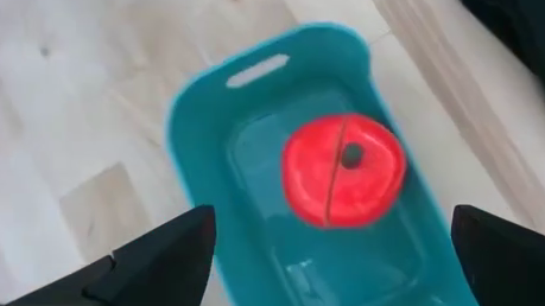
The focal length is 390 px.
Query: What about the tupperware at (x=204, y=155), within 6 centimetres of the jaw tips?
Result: no
